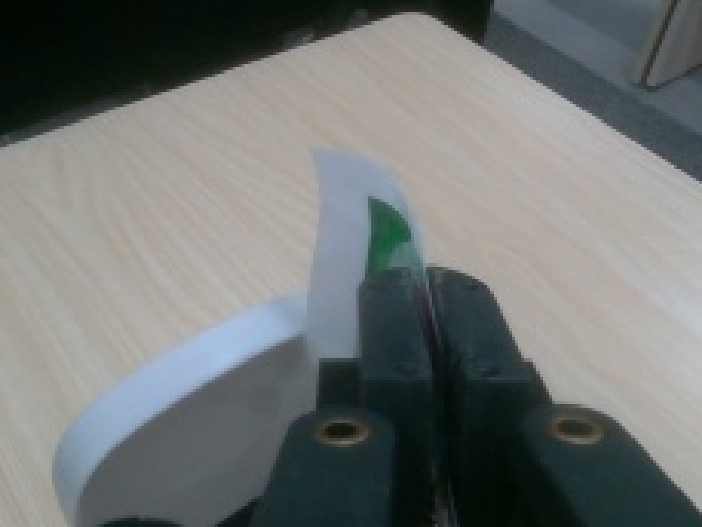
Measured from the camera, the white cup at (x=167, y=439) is 5.0 inches away.
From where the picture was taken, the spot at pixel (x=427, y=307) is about 3.8 inches away.
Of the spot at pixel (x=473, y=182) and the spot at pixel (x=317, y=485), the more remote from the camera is the spot at pixel (x=473, y=182).
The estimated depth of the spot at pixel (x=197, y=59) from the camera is 40.5 inches.
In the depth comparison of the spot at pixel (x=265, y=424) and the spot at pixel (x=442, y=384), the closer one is the spot at pixel (x=442, y=384).
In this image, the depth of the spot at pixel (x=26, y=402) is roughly 12.4 inches.
